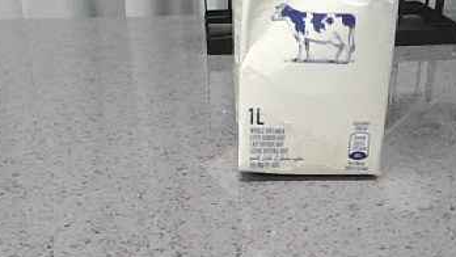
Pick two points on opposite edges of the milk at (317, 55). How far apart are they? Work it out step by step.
Physical size: about 7.3 cm
Opposite edges: (236, 55), (392, 55)
Size in pixels = 392 - 236 = 156 px
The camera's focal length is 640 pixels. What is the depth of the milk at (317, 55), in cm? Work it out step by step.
Distance from the camera = focal length * physical size / size in pixels = 640 * 7.3 / 156 = 29.9 cm
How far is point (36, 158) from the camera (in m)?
0.375
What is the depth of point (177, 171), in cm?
35.1
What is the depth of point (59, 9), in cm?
73.4
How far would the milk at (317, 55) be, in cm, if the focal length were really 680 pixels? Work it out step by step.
Distance from the camera = focal length * physical size / size in pixels = 680 * 7.3 / 156 = 31.8 cm
